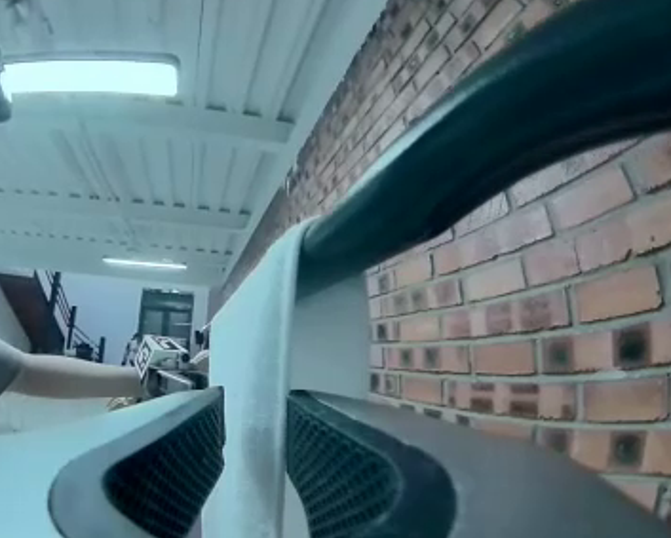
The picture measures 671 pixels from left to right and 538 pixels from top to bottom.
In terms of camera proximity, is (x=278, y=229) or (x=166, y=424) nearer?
(x=166, y=424)

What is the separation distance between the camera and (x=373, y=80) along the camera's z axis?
0.806m

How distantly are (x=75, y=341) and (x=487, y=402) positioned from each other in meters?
8.235

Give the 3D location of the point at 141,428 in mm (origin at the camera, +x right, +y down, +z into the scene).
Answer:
(-54, 50, 67)

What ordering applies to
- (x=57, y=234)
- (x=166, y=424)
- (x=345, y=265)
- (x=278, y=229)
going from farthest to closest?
(x=57, y=234), (x=278, y=229), (x=345, y=265), (x=166, y=424)

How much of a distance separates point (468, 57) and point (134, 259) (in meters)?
4.350

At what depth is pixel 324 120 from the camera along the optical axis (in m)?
1.151

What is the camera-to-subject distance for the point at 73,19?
27.38 inches

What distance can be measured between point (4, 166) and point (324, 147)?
2978 millimetres

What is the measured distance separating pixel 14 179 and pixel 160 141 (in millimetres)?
1873

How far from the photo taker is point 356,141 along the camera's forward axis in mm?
901

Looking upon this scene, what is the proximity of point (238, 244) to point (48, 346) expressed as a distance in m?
6.194

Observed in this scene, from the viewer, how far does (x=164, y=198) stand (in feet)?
8.237

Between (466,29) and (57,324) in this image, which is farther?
(57,324)

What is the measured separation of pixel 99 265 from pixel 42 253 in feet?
3.164

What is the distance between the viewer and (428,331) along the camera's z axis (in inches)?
23.63

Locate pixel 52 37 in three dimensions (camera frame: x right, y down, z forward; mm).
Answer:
(-1329, -1201, 711)

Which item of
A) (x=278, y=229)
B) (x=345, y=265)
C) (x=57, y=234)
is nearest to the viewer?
(x=345, y=265)

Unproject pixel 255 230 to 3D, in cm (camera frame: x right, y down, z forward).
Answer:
(-65.2, -31.6, 230.8)

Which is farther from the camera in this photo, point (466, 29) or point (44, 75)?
point (44, 75)

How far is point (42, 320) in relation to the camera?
436.0 cm

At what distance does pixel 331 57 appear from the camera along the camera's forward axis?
1.072m

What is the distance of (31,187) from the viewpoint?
181.0 cm
